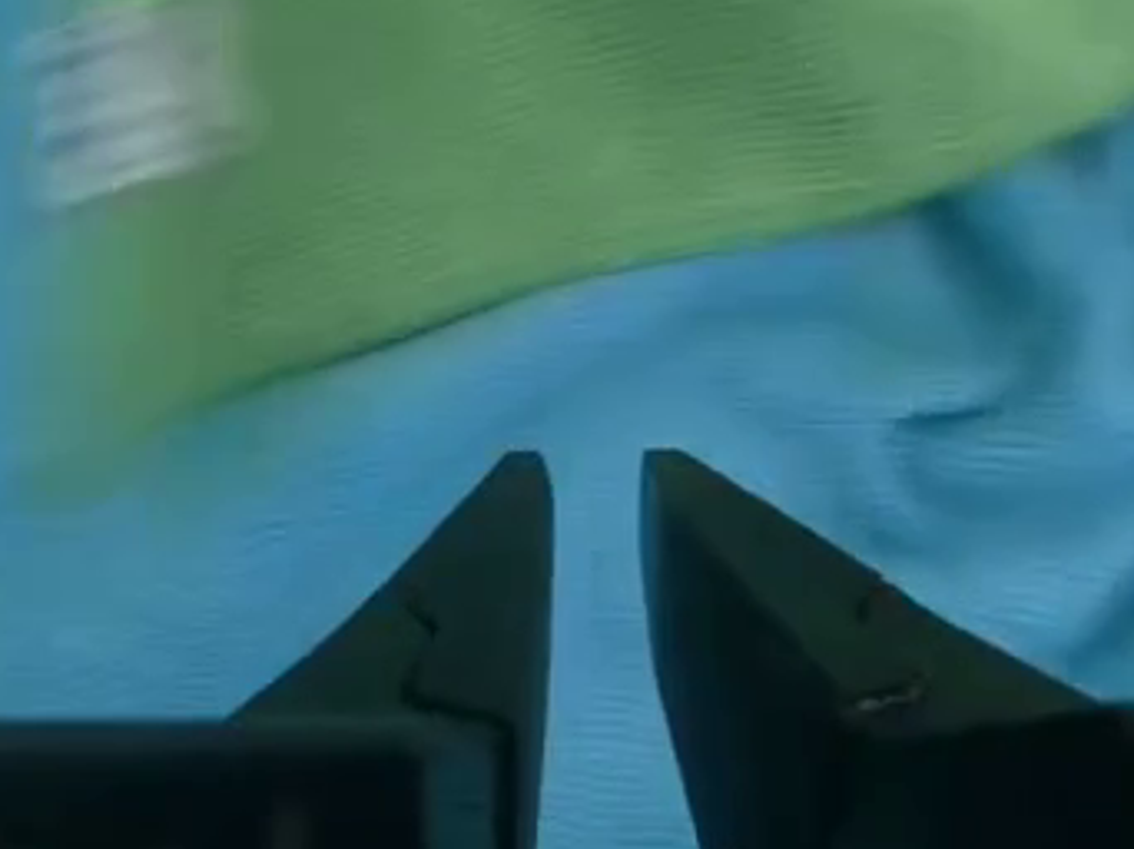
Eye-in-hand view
1. How wide do my fingers need to spread to hold the white care label seen at column 134, row 67 (m)?
~0.033 m
2. depth from camera for the white care label seen at column 134, row 67
(in m)
~0.168 m
